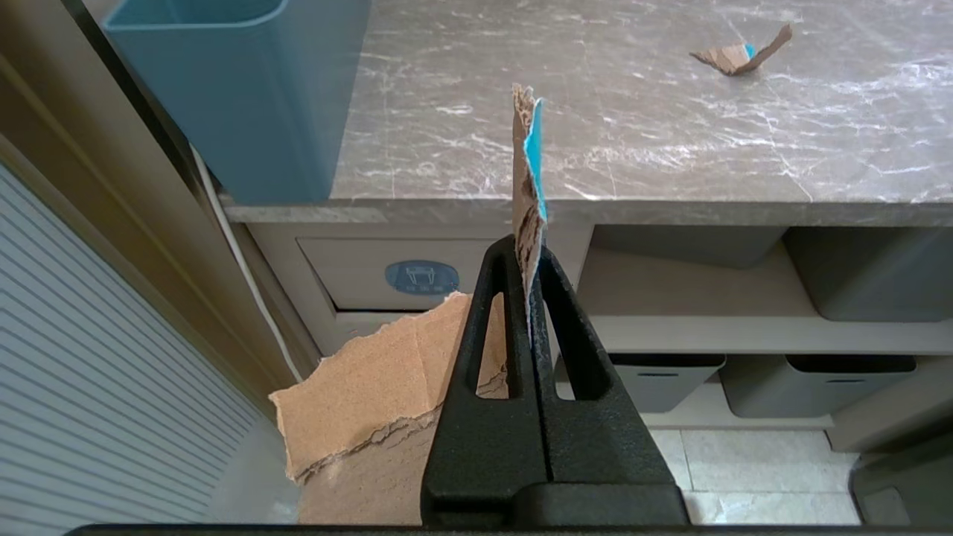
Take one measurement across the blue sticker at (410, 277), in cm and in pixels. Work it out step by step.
Actual span ≈ 10.0 cm
Edge pixels: (385, 277), (458, 277)
Span in the image = 458 - 385 = 73 px
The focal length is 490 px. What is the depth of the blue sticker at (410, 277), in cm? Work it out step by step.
Depth = focal length * actual span / span in the image = 490 * 10.0 / 73 = 67.1 cm
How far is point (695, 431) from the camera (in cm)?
121.3
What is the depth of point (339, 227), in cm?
55.6
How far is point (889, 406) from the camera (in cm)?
101.7
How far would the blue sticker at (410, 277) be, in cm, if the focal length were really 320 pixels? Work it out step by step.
Depth = focal length * actual span / span in the image = 320 * 10.0 / 73 = 43.8 cm
